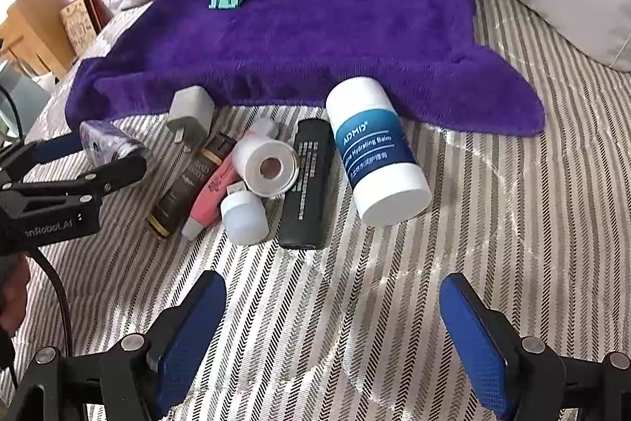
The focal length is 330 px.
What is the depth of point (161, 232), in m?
0.18
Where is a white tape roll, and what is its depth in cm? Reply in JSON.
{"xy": [268, 166], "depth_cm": 17.0}
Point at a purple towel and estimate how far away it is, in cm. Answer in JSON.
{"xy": [300, 34], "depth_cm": 25.3}
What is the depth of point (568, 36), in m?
0.21
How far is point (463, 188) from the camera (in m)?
0.17
